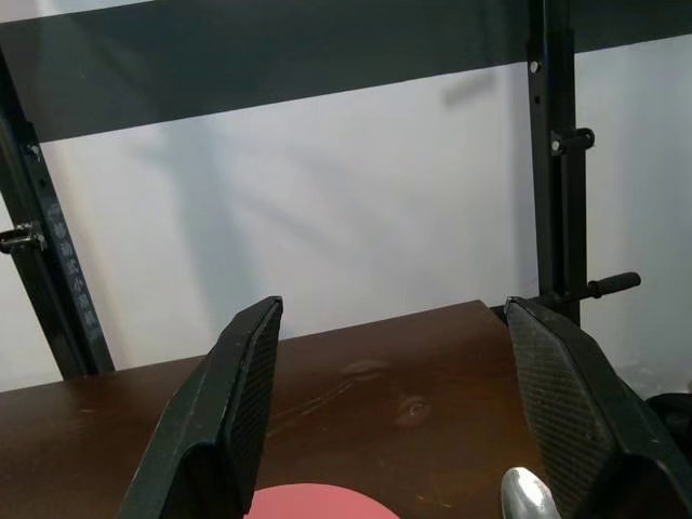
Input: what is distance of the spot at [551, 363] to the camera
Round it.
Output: 3 inches
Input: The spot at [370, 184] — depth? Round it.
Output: 33 inches
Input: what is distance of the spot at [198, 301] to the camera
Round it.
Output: 35 inches
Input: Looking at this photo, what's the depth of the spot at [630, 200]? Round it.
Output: 35 inches
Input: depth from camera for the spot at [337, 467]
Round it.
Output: 13 inches
